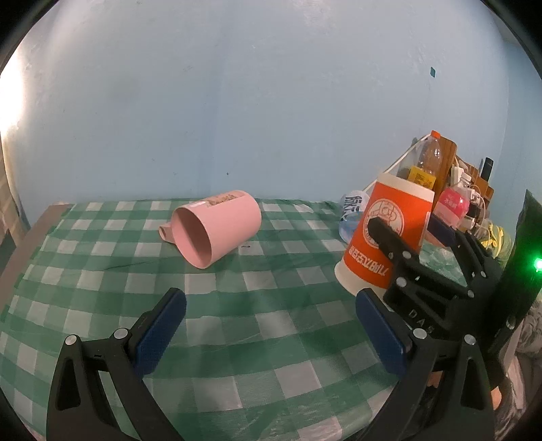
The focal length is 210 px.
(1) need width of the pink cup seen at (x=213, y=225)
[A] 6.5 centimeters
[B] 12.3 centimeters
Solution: A
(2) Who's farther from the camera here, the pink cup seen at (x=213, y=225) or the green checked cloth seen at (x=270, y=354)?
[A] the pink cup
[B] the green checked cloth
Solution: A
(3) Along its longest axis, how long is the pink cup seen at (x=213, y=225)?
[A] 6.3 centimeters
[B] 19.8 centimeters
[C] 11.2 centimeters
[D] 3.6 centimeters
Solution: C
